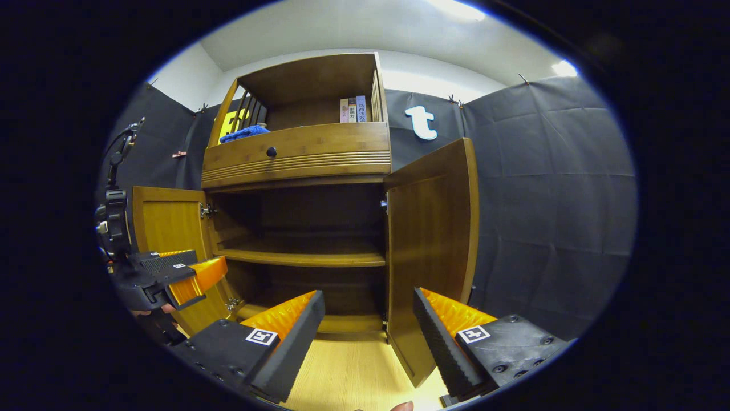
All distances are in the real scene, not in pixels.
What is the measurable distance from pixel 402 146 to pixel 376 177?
70.5 centimetres

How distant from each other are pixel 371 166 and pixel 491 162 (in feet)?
2.98

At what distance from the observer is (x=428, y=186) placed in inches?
8.27

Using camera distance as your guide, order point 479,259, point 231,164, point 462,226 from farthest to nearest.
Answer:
point 479,259 > point 231,164 > point 462,226

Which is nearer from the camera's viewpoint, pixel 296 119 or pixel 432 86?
pixel 296 119

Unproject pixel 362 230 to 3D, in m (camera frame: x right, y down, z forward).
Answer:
(-0.018, 0.110, 0.840)

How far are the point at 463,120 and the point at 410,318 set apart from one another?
1428 millimetres

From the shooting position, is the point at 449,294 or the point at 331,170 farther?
the point at 331,170

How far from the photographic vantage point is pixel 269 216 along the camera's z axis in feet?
2.62

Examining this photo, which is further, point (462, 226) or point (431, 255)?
point (431, 255)

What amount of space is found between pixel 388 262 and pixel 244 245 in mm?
523

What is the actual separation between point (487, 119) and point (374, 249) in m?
1.16

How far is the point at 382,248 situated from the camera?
1.880ft

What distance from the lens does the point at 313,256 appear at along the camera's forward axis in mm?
478

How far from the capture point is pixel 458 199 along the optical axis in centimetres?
15.4

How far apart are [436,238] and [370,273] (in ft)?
2.32

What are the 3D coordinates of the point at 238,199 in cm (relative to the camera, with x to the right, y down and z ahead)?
(-51.3, -4.8, 60.6)

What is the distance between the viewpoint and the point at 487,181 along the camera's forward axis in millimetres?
920

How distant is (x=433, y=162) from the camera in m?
0.19

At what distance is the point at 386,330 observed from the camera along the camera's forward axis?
1.389ft

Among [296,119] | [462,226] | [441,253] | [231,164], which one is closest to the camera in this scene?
[462,226]

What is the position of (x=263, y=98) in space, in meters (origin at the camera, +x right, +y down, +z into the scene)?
(-0.523, -0.642, 0.653)

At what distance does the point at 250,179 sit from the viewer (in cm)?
39.4
